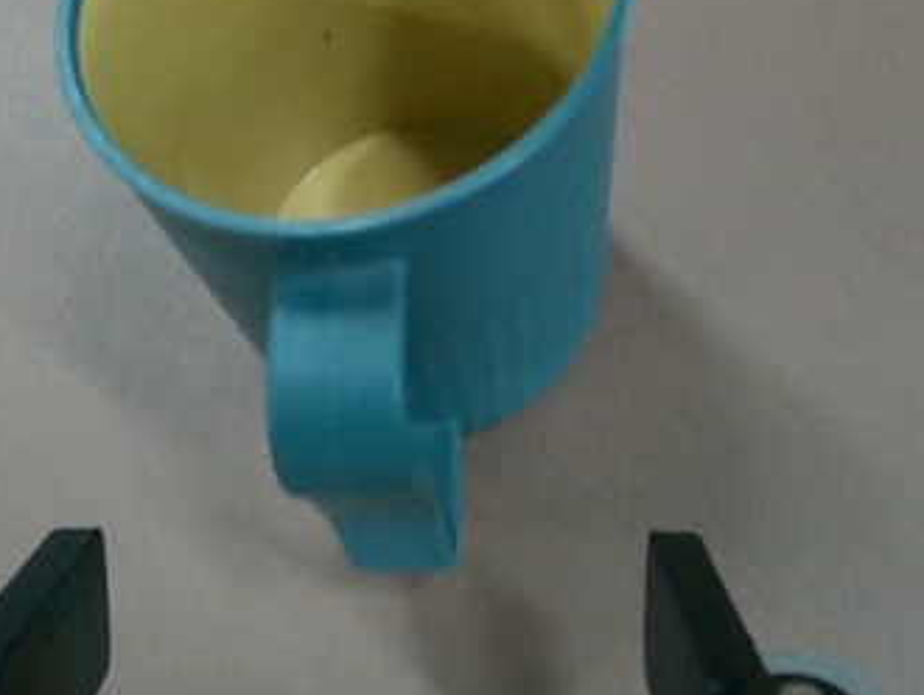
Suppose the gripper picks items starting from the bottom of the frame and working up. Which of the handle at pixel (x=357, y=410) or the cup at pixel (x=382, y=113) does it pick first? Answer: The handle.
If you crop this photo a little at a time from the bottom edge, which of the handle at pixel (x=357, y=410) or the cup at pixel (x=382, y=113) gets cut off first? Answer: The handle.
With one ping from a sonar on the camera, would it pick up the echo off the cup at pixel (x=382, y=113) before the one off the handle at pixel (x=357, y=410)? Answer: No.
